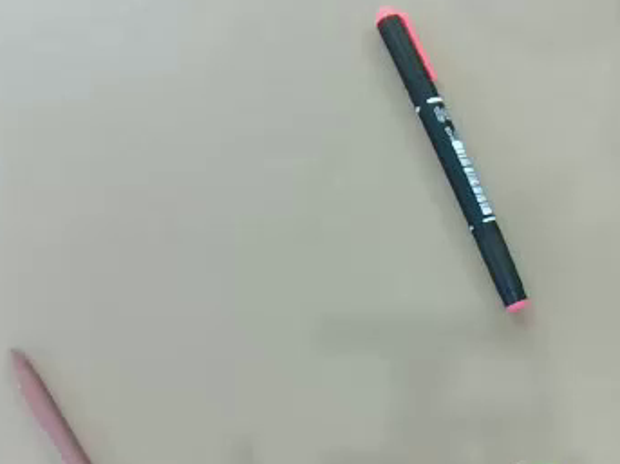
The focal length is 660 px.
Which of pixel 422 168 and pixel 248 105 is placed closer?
pixel 422 168

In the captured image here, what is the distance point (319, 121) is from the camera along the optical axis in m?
0.272

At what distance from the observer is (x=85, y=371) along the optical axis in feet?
0.878

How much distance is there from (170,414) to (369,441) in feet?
0.269

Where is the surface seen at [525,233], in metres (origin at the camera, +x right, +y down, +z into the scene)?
(0.084, -0.001, 0.247)

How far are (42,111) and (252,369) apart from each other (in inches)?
6.49

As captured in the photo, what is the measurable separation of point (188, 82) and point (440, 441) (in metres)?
0.187

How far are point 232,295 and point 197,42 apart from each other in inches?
4.68

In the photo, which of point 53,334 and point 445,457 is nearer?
point 445,457

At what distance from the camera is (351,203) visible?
0.262 m

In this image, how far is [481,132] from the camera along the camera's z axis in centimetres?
25.9

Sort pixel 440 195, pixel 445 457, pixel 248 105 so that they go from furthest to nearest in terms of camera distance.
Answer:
pixel 248 105 > pixel 440 195 > pixel 445 457

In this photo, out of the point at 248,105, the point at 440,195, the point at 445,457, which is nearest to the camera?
the point at 445,457

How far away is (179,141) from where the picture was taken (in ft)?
0.927

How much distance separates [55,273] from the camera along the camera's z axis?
28.0 centimetres

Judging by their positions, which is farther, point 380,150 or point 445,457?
point 380,150

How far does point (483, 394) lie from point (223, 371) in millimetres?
103

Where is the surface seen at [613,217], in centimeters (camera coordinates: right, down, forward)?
(12.0, -0.8, 24.1)

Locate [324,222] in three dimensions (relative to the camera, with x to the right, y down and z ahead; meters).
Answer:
(0.006, -0.004, 0.262)

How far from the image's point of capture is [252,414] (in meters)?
0.250

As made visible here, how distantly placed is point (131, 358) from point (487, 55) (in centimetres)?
19.7

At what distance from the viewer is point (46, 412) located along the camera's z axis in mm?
263

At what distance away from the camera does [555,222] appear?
24.5 cm
